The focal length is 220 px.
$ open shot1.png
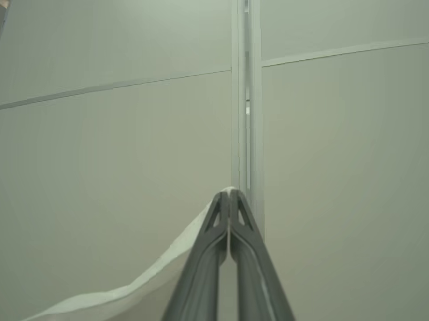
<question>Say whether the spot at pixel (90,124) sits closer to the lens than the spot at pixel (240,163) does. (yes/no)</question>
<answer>No.</answer>
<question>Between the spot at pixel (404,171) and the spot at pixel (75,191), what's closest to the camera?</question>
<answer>The spot at pixel (404,171).</answer>
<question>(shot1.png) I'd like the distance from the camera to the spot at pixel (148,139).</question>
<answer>550 millimetres.</answer>
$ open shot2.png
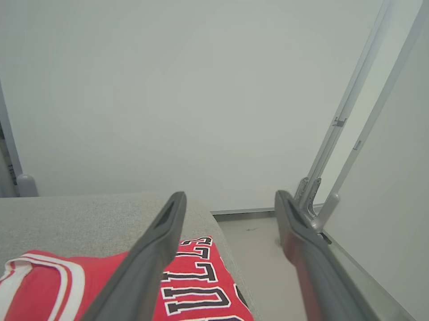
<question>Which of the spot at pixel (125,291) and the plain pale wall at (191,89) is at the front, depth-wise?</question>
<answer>The spot at pixel (125,291).</answer>
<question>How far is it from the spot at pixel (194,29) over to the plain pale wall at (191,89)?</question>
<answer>136 millimetres.</answer>
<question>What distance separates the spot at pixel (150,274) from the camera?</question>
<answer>69 millimetres.</answer>
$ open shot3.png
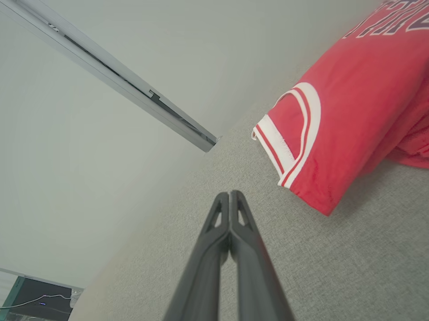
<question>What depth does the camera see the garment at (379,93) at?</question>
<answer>151 millimetres.</answer>
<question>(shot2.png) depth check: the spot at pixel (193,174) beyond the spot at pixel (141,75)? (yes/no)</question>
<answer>Yes.</answer>
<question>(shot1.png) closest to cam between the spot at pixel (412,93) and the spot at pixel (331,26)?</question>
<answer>The spot at pixel (412,93).</answer>
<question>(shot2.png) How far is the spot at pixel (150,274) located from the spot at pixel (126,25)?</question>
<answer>587 millimetres.</answer>
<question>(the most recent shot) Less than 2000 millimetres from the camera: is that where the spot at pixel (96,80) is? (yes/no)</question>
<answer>Yes.</answer>
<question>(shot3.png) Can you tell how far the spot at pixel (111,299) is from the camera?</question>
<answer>432 millimetres.</answer>
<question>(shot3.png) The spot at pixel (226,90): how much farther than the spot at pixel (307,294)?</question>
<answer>543 millimetres.</answer>
